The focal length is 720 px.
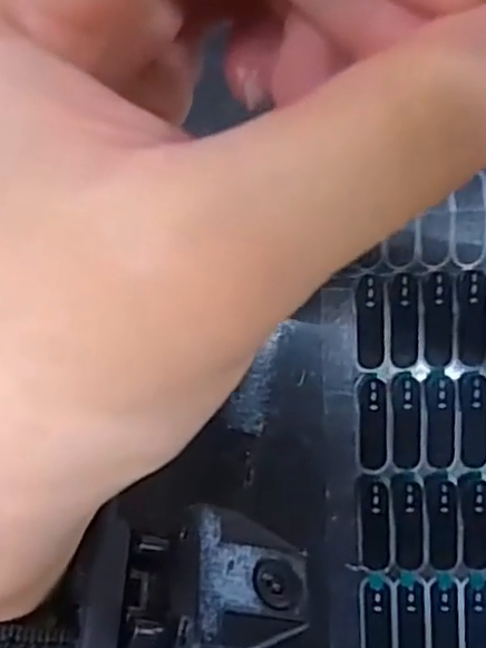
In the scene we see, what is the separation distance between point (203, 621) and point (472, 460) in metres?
0.174

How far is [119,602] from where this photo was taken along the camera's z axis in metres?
0.145

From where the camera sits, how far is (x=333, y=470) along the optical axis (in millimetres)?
284

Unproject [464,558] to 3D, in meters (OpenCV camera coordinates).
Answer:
(0.087, 0.093, 0.279)

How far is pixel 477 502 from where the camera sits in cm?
27.4

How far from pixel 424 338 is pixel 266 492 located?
8.8cm

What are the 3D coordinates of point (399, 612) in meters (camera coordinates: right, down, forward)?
(0.063, 0.116, 0.283)

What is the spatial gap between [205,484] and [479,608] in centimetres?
11.9

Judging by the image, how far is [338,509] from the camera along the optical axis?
0.284 metres

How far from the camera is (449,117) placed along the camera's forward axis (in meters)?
0.072

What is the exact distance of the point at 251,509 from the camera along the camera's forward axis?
0.288 metres

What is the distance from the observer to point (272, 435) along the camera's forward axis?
287 mm

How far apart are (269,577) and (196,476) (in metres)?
0.139

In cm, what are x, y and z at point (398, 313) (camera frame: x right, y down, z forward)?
(6.1, -0.3, 27.6)

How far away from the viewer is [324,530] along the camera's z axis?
0.285 m

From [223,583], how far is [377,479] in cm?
14.9

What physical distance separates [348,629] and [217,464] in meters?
0.085

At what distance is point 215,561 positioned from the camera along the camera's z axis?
144 mm
